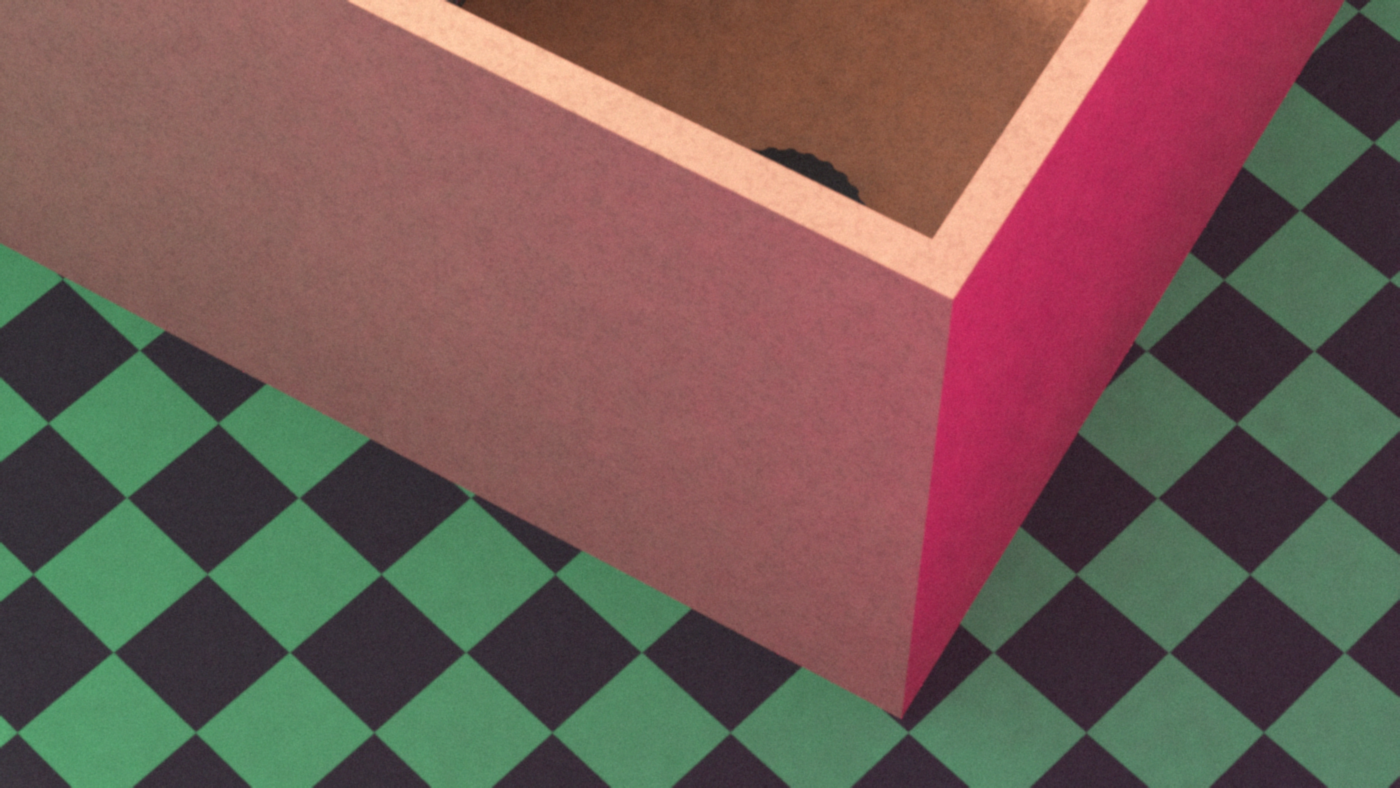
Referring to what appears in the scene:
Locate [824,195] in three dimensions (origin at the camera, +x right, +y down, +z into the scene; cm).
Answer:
(2.2, -3.5, 64.8)

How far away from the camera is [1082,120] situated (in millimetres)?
667

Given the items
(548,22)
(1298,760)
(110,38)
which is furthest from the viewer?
(548,22)

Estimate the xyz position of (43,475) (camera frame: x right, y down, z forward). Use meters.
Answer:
(-0.145, 0.018, 0.813)

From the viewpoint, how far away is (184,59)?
2.368 ft

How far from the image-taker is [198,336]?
825mm

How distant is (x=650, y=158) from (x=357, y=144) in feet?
0.264

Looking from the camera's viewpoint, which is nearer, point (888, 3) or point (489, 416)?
point (489, 416)

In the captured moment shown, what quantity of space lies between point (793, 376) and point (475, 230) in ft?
0.233

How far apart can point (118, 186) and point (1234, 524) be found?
253 mm

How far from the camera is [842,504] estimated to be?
2.364 feet

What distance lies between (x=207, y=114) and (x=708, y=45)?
16.9 cm

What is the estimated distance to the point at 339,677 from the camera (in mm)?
788

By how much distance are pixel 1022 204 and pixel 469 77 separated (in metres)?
0.103

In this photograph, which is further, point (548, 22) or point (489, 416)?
point (548, 22)

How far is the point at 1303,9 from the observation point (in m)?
0.832

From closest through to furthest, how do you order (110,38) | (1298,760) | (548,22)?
1. (110,38)
2. (1298,760)
3. (548,22)

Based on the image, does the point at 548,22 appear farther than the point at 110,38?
Yes

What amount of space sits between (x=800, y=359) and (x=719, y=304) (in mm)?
18

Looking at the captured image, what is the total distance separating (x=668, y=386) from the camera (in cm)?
72.1

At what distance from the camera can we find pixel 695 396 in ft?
2.355

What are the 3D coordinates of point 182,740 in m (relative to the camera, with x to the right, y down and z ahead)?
(-0.110, 0.074, 0.781)

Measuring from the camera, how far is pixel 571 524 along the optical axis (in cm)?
79.6
